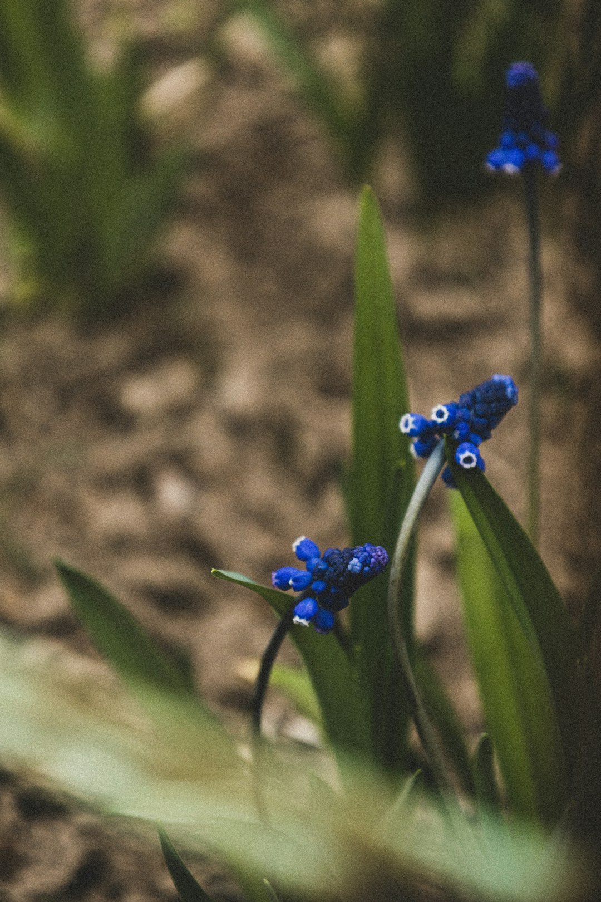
How long is the long pointed green leaf at pixel (379, 470), as best you can tell, in inches? Round it.
Answer:
Looks like 6 inches.
Does the muscari flower spike at pixel (327, 579) stretch wider than 2 inches?
Answer:
no
How far is the purple flower cluster at pixel (462, 423) to the out-of-focus green stem at pixel (532, 346), in inches? Round it.
Answer:
That's roughly 3 inches.
What is the maximum extent of the purple flower cluster at pixel (462, 423), in inches? Round it.
Answer:
About 1 inch.
